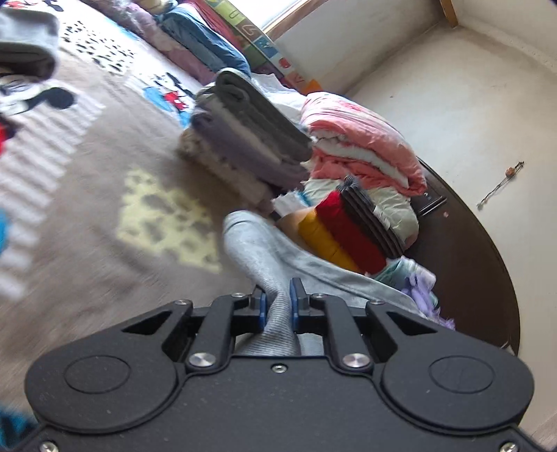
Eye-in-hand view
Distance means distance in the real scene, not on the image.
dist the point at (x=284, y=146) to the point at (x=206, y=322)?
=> About 453 mm.
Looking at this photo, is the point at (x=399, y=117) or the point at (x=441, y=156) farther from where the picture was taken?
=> Probably the point at (x=399, y=117).
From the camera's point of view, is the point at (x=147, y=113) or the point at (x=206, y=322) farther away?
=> The point at (x=147, y=113) is further away.
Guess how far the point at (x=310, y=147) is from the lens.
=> Its depth is about 512 mm.
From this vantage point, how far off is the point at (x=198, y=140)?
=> Maybe 419 mm.
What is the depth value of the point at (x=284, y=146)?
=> Depth: 492 mm.
